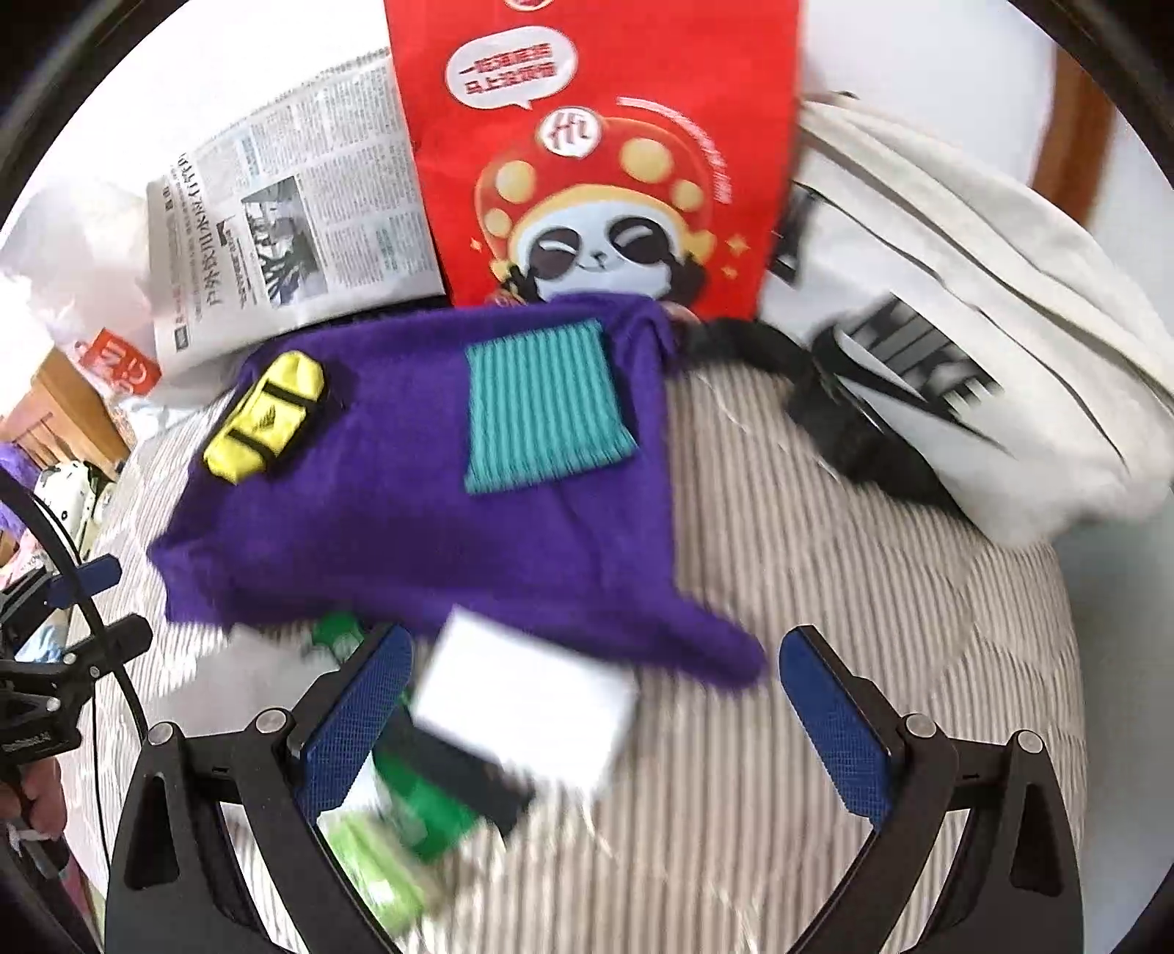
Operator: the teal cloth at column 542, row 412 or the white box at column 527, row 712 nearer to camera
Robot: The white box
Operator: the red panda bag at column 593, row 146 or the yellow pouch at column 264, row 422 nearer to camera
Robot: The red panda bag
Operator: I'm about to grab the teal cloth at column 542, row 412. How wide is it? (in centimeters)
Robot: 8.7 centimeters
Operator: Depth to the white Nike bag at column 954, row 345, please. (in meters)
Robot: 0.178 meters
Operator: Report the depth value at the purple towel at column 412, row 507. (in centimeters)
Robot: 24.7 centimeters
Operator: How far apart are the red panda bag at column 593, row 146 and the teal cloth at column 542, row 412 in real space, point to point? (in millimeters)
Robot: 165 millimeters
